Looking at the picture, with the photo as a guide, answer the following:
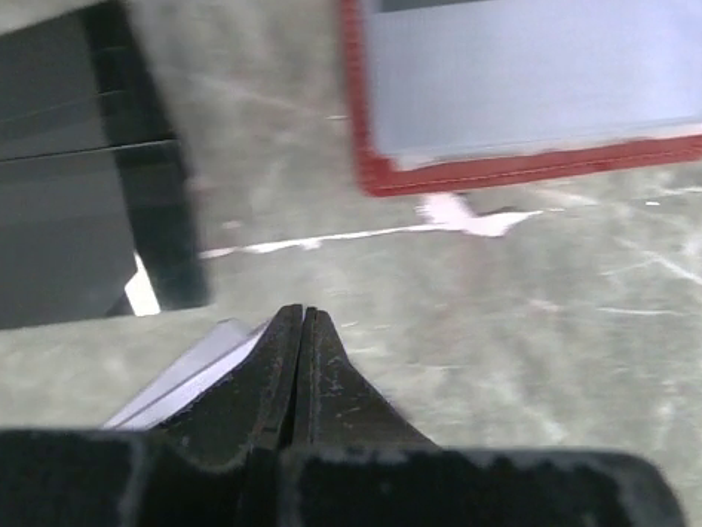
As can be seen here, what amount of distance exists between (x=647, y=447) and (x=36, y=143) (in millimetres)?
230

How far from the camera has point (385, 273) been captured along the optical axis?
204mm

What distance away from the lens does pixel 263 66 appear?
0.581ft

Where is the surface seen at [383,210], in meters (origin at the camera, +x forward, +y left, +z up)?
(0.196, -0.010, 0.016)

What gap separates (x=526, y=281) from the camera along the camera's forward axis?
207mm

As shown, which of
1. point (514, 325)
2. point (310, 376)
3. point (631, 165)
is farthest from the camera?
point (514, 325)

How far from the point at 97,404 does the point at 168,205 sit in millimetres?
80

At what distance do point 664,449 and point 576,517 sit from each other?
23.7 centimetres

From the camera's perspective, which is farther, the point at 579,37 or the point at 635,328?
the point at 635,328

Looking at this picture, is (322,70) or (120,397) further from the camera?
(120,397)

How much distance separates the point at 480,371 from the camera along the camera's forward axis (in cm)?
22.1

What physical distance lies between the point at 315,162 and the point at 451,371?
0.086 metres

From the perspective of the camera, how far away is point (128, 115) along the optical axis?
17.9 cm

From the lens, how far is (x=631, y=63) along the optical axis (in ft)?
0.557

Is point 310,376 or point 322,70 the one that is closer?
point 310,376

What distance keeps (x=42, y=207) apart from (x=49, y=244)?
1.2cm

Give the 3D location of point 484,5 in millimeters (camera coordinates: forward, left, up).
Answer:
(163, -34, 66)

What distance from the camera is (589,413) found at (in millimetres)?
230

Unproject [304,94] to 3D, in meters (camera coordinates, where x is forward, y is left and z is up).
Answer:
(0.180, 0.013, 0.048)

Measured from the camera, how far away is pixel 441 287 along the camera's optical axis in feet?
0.679

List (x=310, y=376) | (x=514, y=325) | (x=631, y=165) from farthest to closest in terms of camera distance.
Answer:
(x=514, y=325), (x=631, y=165), (x=310, y=376)

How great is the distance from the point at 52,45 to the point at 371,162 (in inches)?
3.70

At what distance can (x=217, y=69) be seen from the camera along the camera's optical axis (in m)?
0.177
